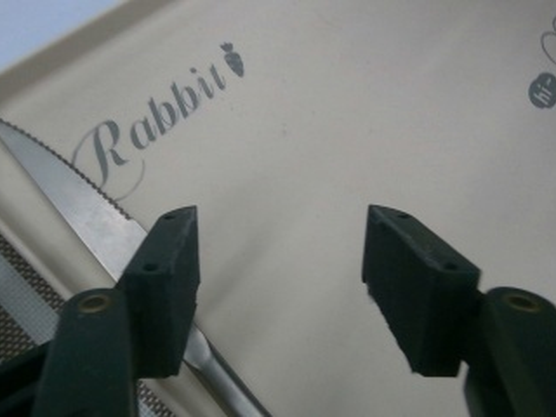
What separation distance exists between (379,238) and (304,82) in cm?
12.0

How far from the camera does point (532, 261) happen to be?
0.198 m

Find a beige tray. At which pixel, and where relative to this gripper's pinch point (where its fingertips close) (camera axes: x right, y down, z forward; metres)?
(405, 112), offset (0.066, -0.059, 0.092)

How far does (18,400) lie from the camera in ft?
0.186

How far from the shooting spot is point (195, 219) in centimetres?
10.1

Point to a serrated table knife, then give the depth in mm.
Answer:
(92, 216), 143 mm

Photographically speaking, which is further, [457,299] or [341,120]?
[341,120]

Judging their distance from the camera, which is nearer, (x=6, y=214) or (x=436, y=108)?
(x=6, y=214)

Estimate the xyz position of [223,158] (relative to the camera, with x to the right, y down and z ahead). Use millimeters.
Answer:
(-25, -22, 168)

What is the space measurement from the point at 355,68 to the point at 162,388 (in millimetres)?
177

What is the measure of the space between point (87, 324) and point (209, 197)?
0.339 feet

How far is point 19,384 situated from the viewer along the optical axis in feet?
0.194

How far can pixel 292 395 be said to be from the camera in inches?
5.70

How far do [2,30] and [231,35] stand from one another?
10.6cm

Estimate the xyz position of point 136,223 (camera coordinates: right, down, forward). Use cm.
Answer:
(-5.7, 0.6, 14.7)

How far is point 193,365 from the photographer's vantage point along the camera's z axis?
0.446ft

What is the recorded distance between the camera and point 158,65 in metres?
0.174

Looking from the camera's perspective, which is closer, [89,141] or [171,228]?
[171,228]

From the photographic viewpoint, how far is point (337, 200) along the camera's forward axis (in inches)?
6.99
